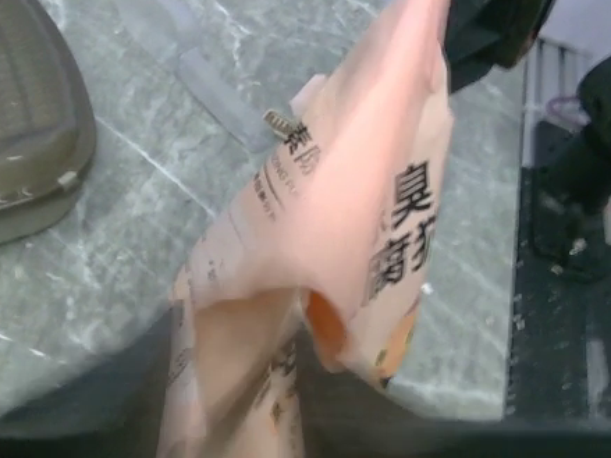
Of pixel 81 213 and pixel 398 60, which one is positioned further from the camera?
pixel 81 213

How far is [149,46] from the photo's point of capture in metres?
0.546

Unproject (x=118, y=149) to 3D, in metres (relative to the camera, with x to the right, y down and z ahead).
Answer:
(-0.158, -0.067, 0.451)

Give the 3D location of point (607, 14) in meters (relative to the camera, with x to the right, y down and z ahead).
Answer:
(0.374, -0.266, 0.722)

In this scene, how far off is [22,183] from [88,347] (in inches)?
4.42

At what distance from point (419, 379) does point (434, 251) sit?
12.3 centimetres

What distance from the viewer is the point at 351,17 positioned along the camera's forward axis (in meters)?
0.678

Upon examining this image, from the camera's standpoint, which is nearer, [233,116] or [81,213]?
[81,213]

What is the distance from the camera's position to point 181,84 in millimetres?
523

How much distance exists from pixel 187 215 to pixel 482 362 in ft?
0.830

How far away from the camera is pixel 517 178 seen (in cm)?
56.7

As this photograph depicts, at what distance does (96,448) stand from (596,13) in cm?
82.3

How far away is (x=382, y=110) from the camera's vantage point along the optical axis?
0.115 meters

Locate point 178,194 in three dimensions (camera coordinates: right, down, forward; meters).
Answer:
(-0.104, -0.028, 0.439)

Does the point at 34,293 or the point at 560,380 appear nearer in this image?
the point at 34,293

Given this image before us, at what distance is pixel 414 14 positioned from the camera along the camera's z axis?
118 millimetres

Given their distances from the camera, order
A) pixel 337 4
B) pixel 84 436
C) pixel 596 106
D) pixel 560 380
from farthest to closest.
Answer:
pixel 337 4
pixel 596 106
pixel 560 380
pixel 84 436

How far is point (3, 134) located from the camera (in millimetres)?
337

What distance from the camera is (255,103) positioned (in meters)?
0.533

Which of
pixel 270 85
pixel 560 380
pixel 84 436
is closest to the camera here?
pixel 84 436

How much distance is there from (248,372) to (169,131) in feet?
1.260

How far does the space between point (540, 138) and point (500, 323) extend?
25.7cm

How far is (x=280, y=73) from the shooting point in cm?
57.3
